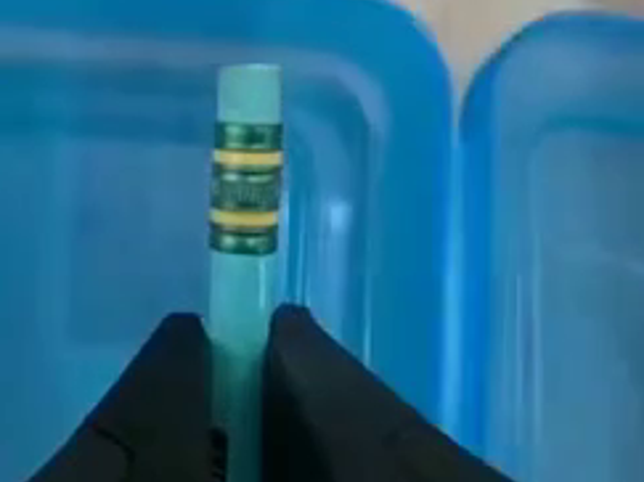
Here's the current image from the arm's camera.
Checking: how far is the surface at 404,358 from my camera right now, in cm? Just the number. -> 20.6
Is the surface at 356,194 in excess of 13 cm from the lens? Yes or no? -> yes
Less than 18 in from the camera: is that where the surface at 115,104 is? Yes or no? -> yes
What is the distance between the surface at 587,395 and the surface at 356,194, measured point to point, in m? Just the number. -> 0.074
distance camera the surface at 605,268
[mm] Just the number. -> 234
